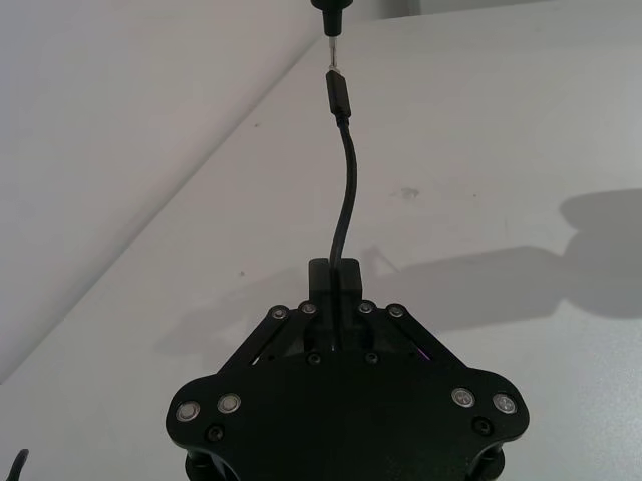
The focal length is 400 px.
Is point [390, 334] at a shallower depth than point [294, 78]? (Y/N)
Y

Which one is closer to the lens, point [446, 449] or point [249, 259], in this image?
Point [446, 449]

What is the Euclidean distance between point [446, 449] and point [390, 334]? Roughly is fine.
Approximately 52 millimetres

